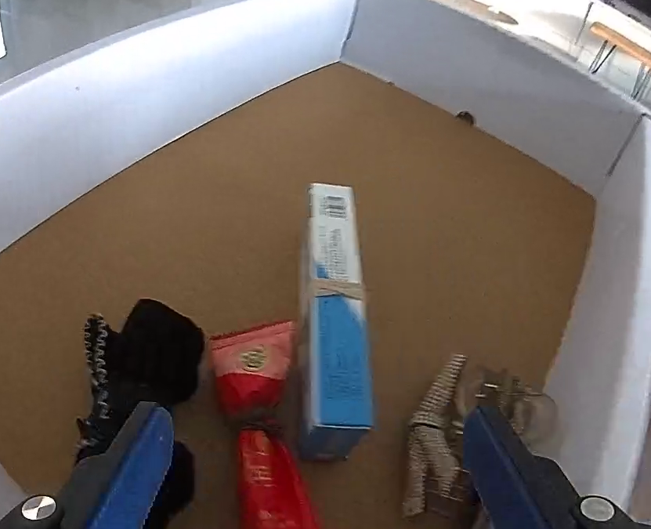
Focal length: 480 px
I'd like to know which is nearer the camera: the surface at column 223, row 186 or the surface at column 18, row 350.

The surface at column 18, row 350.

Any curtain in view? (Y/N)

N.

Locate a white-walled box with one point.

column 74, row 110

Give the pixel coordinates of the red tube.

column 265, row 463

